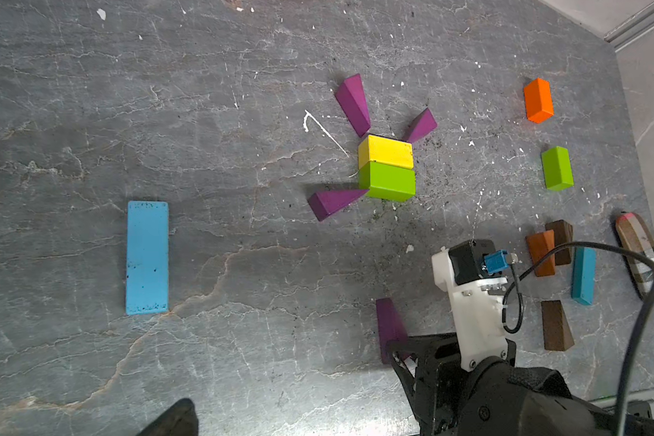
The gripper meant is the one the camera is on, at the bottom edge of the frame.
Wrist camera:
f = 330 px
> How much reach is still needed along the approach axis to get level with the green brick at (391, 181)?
28.8 cm
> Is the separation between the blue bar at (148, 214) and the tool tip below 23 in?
Yes
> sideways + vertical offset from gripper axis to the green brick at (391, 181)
3.7 cm right and 2.6 cm down
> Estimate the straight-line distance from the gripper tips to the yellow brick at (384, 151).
30.8 cm
